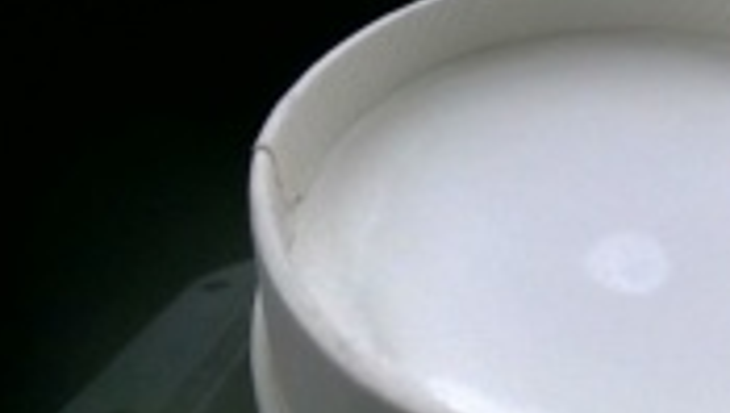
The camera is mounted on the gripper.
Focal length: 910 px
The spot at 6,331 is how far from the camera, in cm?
120.3 cm

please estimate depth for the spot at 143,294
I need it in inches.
48.2 in

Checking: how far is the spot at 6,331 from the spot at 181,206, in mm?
258 mm

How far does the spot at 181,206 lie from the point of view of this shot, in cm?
120.2 cm

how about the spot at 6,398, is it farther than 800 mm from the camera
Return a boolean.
True

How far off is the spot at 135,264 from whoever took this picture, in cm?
121.0 cm

